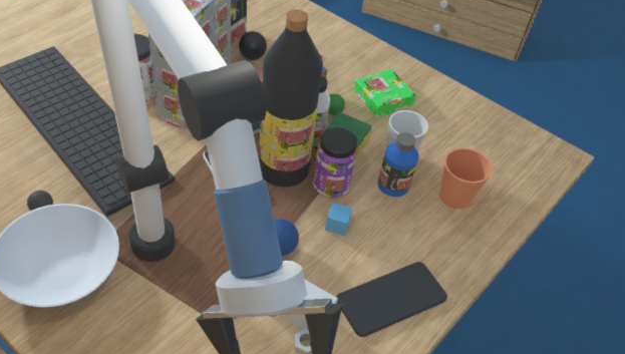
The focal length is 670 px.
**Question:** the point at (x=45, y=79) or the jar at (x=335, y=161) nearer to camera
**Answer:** the jar at (x=335, y=161)

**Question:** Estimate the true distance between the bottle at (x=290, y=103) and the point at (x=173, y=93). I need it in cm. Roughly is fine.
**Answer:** 26 cm

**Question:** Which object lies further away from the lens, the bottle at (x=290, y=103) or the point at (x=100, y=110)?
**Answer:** the point at (x=100, y=110)

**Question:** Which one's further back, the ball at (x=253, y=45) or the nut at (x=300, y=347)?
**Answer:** the ball

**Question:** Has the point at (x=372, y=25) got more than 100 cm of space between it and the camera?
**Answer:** yes

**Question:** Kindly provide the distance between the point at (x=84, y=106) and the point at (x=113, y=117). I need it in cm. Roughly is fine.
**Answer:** 6 cm

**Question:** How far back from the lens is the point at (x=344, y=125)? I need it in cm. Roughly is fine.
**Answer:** 121 cm

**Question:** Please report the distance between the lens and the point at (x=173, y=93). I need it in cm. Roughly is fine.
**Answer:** 115 cm

